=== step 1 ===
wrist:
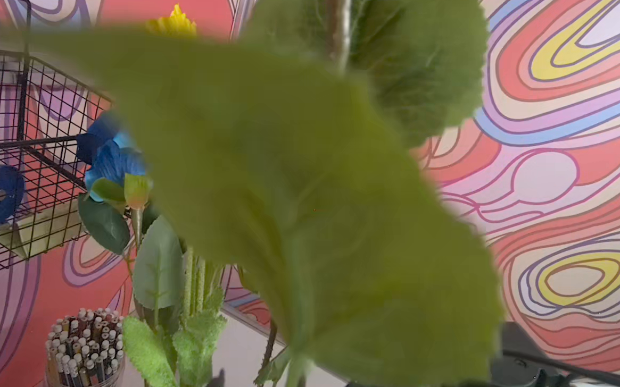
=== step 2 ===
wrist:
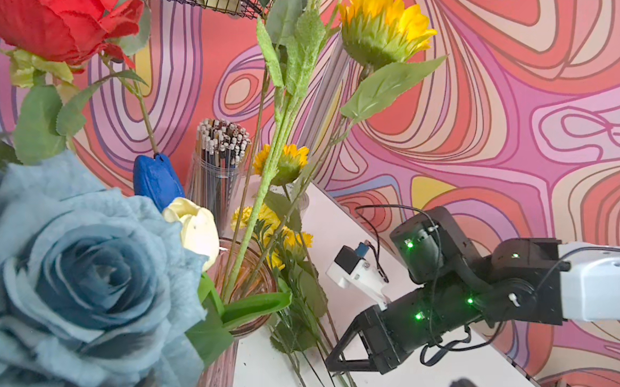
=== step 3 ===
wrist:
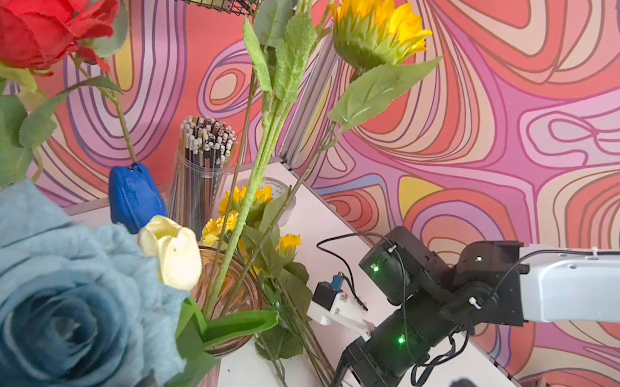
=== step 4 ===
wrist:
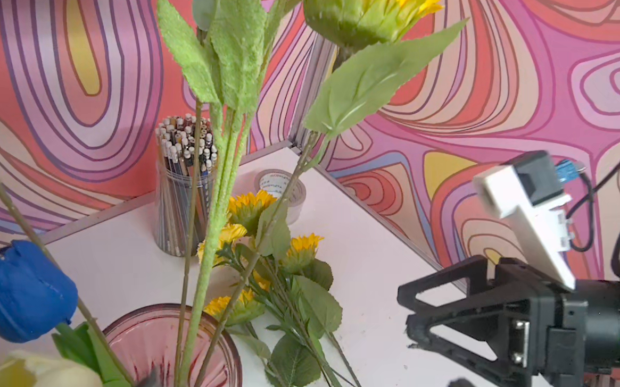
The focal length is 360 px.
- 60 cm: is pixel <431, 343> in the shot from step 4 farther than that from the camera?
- no
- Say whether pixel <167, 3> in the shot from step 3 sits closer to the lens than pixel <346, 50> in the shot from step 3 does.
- no
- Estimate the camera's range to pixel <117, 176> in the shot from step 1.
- 21.6 cm
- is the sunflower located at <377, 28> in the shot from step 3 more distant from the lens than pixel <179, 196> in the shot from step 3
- no
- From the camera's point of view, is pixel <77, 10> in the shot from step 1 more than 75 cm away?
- no
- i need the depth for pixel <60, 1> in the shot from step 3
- 15.5 cm
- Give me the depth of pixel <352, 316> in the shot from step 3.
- 46.8 cm
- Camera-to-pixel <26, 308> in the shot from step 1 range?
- 47.6 cm
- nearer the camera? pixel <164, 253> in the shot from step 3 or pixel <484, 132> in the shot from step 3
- pixel <164, 253> in the shot from step 3
